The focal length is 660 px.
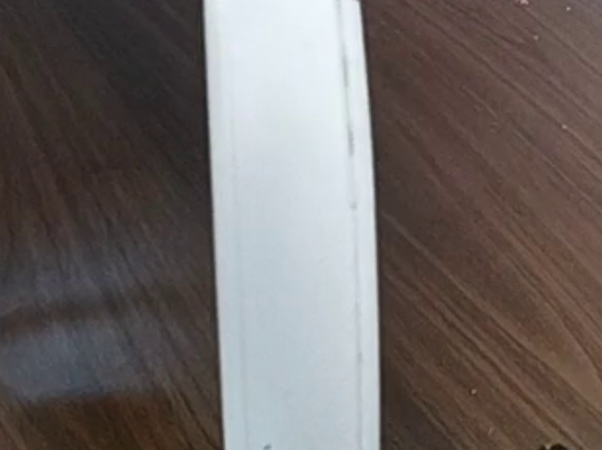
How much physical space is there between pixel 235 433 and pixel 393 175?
250 millimetres

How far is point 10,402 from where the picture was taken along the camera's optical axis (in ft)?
0.714

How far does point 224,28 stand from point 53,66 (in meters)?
0.275

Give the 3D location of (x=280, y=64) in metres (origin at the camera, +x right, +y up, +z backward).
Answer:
(-0.003, 0.024, -0.097)

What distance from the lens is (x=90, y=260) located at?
264mm

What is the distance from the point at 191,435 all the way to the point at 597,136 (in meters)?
0.318

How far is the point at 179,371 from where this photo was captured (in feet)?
0.794

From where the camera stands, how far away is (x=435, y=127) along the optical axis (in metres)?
0.369

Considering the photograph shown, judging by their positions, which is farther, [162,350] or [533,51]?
[533,51]

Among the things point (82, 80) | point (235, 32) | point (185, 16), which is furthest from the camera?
point (185, 16)

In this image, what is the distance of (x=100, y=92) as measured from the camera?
1.081 feet

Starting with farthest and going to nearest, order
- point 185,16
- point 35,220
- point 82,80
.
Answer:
point 185,16 → point 82,80 → point 35,220

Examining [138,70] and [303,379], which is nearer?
[303,379]

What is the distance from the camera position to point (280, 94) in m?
0.097

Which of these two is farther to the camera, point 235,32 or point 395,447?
point 395,447

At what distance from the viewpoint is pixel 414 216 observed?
12.58 inches

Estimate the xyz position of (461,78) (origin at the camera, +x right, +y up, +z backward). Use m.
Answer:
(0.104, 0.092, -0.407)

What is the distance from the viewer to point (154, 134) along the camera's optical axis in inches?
12.53

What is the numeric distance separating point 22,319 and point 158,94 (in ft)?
0.487

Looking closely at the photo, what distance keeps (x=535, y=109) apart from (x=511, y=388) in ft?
0.677

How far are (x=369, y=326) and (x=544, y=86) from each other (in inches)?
14.81

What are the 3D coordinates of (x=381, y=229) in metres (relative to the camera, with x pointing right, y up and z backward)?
(0.038, -0.002, -0.309)

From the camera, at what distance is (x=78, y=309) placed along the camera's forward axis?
24.8 centimetres
